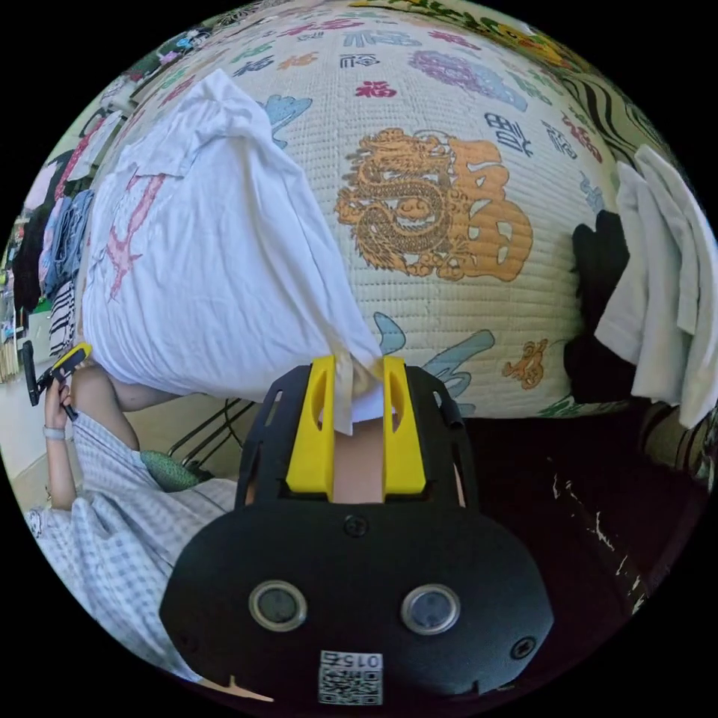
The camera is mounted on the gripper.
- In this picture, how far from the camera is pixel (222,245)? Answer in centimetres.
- around 14.8 cm
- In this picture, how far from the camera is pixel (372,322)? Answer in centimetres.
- around 15.0 cm
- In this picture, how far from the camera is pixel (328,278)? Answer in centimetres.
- around 14.5 cm
